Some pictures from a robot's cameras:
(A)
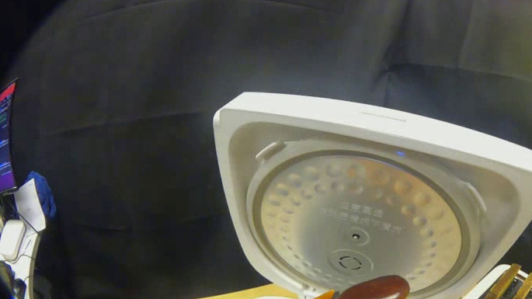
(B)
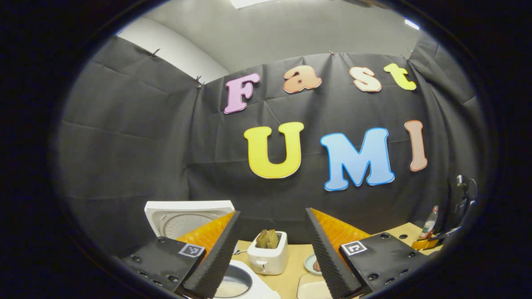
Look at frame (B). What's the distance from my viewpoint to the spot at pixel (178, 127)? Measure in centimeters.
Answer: 91.3 cm
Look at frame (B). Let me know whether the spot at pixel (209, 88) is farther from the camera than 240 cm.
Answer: no
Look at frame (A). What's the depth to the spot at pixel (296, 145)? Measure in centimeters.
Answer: 15.1 cm
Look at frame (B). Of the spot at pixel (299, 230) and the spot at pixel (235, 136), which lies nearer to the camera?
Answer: the spot at pixel (299, 230)
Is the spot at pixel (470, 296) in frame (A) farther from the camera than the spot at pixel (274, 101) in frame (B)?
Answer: no
